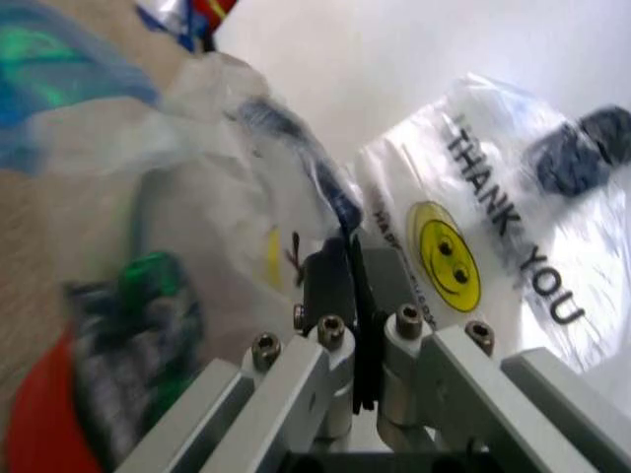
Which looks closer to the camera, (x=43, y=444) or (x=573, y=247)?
(x=43, y=444)

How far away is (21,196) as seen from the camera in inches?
15.11

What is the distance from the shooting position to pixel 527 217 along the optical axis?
0.41 m

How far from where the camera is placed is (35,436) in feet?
0.83

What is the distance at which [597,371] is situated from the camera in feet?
1.24

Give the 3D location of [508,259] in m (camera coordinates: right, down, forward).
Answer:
(0.256, 0.020, 0.414)

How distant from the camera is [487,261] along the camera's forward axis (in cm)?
42.6

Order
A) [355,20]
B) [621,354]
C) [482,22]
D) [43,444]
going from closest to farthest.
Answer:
[43,444] < [621,354] < [482,22] < [355,20]

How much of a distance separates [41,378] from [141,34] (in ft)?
2.18

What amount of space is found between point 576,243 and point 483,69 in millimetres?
251

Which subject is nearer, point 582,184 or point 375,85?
point 582,184

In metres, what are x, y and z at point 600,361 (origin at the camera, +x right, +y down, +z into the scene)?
(0.319, 0.101, 0.349)

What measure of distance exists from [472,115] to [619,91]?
176 mm

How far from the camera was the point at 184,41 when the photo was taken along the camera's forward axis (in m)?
0.89

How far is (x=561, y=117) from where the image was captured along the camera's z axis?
413mm

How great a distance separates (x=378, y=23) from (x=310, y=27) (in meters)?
0.18

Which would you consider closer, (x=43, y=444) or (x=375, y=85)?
(x=43, y=444)

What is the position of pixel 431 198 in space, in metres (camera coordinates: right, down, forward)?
(0.174, -0.044, 0.467)

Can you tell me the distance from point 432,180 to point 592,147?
186 mm

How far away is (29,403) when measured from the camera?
0.906 feet

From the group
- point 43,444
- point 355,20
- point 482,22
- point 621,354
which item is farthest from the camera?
point 355,20

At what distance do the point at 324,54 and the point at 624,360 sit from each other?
625mm

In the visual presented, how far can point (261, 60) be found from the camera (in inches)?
32.11
